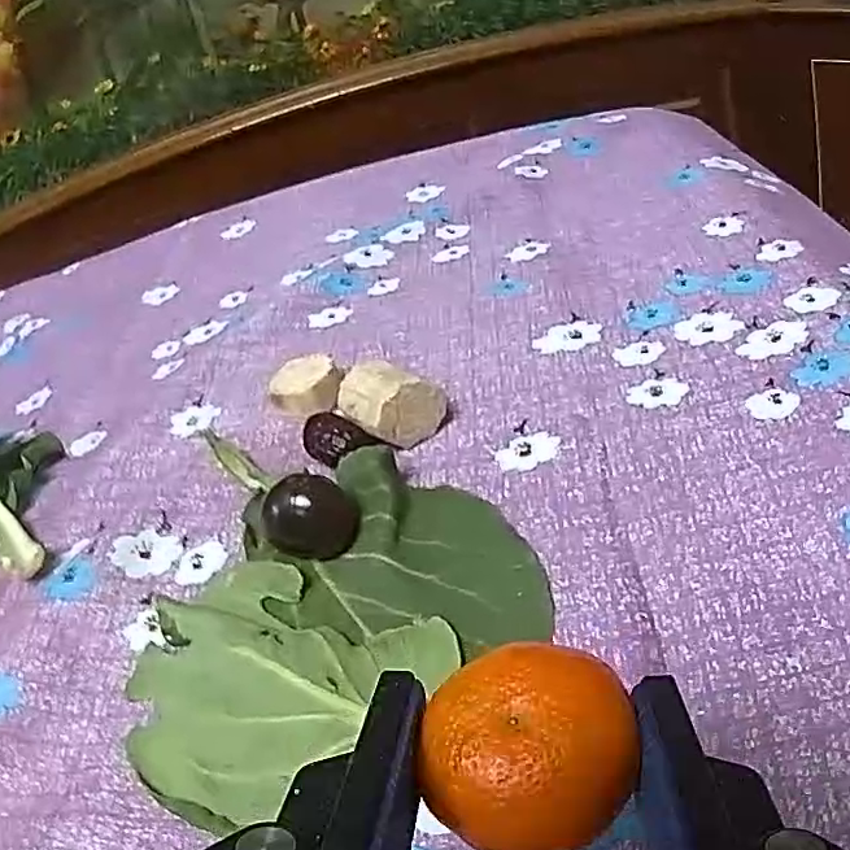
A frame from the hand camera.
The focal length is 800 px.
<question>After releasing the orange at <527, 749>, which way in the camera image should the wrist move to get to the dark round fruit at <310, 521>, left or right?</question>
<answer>left</answer>
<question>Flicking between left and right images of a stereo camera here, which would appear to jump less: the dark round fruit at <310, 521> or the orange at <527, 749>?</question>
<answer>the dark round fruit</answer>
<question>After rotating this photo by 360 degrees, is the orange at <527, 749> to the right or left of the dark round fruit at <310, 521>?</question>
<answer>right</answer>
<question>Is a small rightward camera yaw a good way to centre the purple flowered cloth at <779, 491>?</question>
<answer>yes</answer>
